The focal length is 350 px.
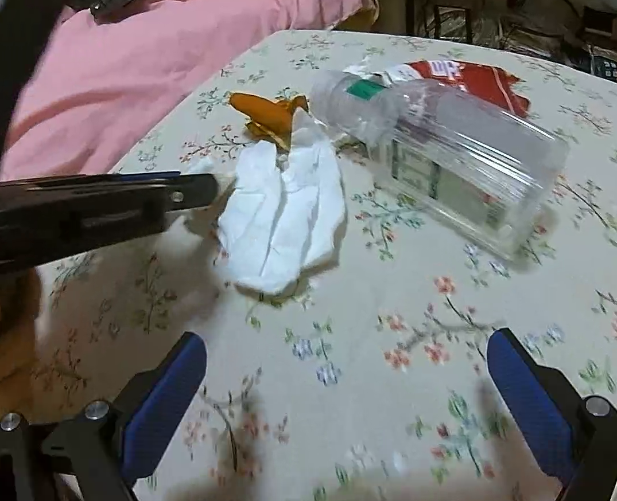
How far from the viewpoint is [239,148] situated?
0.847ft

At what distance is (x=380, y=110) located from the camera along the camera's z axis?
0.596ft

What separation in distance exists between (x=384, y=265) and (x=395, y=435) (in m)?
0.09

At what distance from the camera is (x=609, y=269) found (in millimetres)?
145

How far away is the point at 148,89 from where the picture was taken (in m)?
0.32

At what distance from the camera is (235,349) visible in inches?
6.33

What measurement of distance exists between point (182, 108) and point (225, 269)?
20.7 centimetres

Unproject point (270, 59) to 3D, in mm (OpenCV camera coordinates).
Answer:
(-47, -211, 351)

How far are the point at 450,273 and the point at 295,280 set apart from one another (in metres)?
0.08

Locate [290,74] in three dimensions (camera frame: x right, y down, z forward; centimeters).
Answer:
(-2.1, -17.4, 32.0)

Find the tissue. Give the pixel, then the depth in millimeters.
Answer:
(283, 220), 196 millimeters

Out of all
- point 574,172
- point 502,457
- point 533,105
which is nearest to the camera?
point 502,457

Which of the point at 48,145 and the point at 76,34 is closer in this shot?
the point at 48,145

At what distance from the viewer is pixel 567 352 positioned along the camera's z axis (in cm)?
12.7

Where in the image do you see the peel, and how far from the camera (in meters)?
[269, 114], 0.231 meters

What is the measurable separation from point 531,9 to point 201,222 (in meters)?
1.56

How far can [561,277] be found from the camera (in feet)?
0.50

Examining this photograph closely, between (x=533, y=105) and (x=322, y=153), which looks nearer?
(x=322, y=153)

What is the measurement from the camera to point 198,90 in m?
0.33
